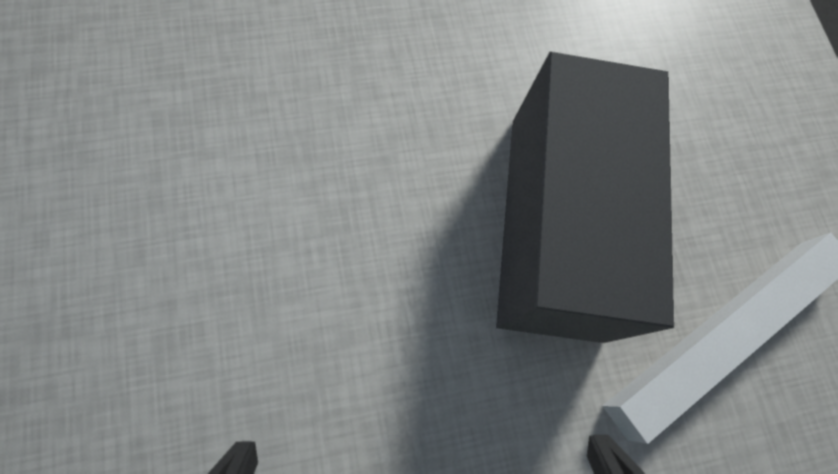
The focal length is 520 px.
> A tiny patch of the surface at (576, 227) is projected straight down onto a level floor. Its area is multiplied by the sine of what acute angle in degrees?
90
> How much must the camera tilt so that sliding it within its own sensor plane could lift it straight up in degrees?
72
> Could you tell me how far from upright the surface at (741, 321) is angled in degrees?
90
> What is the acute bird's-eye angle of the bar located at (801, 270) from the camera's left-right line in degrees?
35
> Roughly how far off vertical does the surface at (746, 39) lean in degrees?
90
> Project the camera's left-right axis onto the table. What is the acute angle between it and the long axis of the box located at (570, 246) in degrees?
83
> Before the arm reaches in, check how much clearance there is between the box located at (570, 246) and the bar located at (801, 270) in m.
0.022
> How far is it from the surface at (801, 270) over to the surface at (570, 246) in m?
0.142
